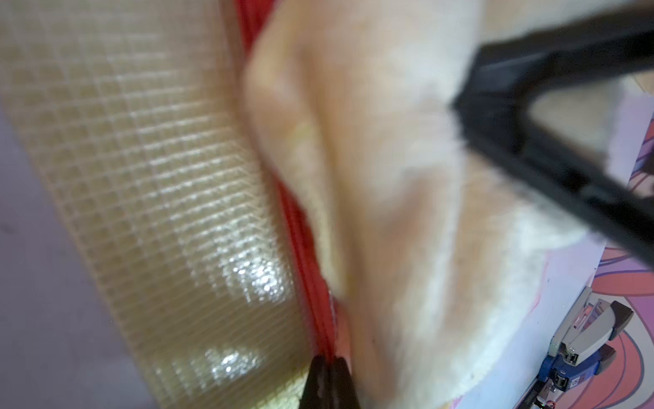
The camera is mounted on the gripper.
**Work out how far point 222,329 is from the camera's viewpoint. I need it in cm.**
It's roughly 7.5 cm from the lens.

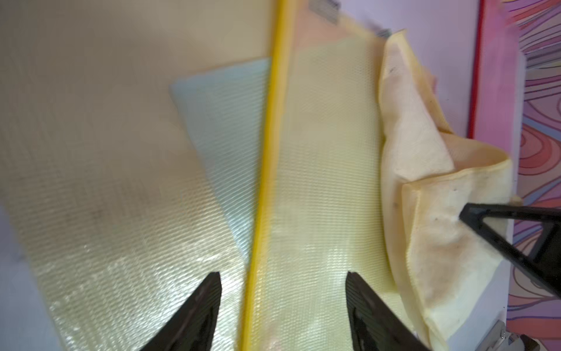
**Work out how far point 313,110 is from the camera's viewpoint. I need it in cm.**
It's roughly 17.8 cm from the lens.

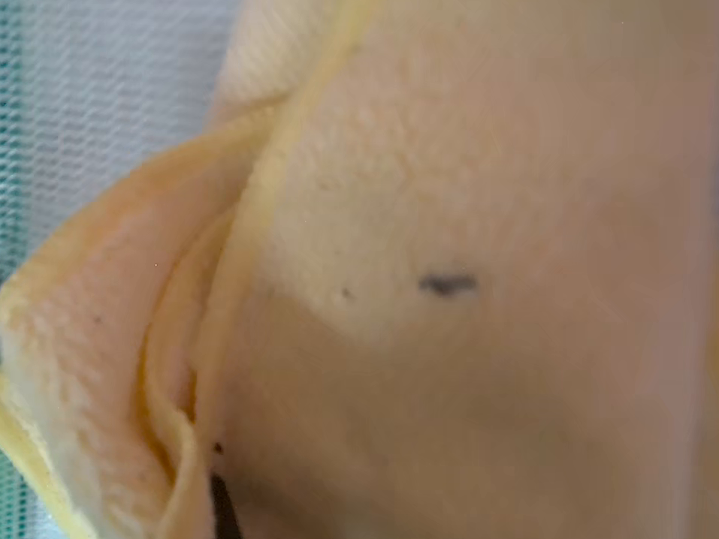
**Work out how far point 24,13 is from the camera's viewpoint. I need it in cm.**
It's roughly 9.2 cm from the lens.

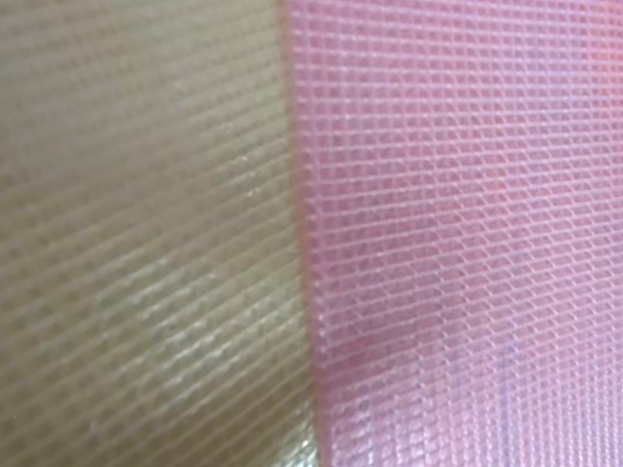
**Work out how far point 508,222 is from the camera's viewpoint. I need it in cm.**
It's roughly 12.5 cm from the lens.

